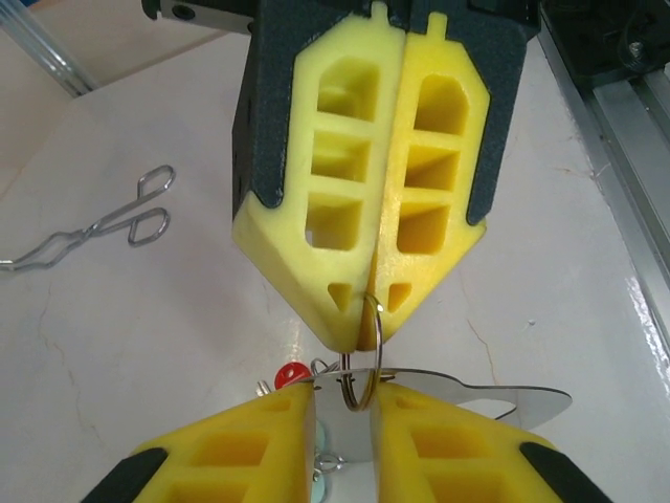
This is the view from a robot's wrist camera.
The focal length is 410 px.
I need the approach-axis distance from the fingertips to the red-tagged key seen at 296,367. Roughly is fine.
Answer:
13 cm
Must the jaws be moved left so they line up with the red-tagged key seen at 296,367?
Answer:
yes
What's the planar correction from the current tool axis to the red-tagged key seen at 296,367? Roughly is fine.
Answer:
3 cm to the left; 10 cm down
